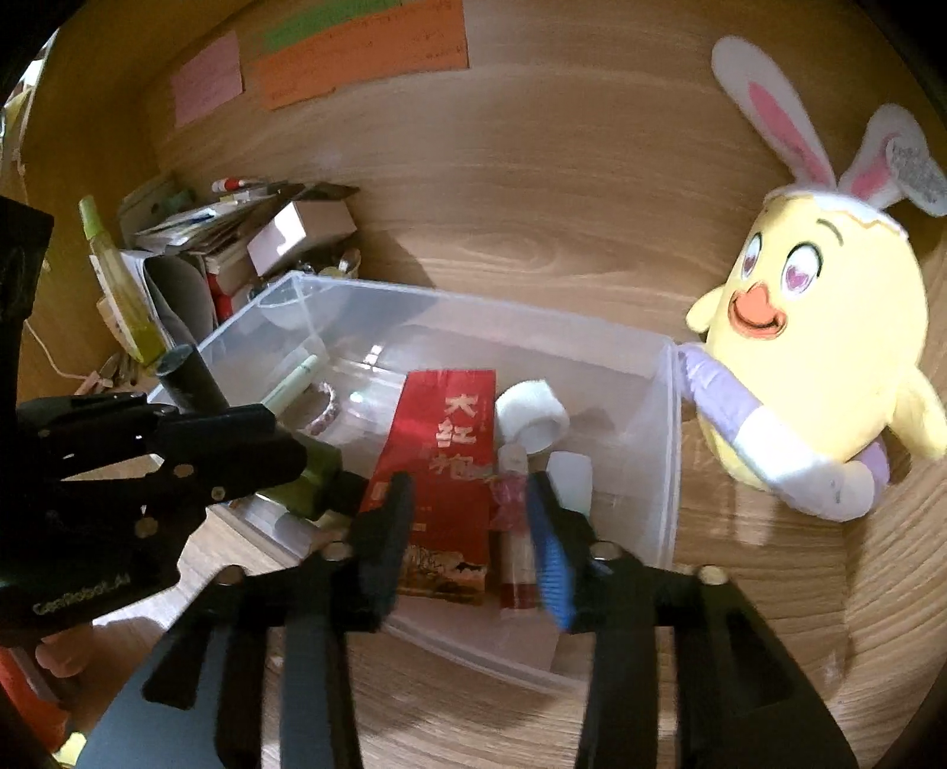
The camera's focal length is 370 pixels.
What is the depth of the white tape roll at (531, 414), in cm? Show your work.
Real size ≈ 3.4 cm
Opposite edges: (500, 433), (558, 401)
Apparent size = √((558 − 500)² + (433 − 401)²) = 66 px
Depth = focal length × real size / apparent size = 370 × 3.4 / 66 = 19.1 cm
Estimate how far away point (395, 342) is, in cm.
24.1
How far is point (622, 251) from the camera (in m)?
0.245
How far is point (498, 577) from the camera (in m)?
0.136
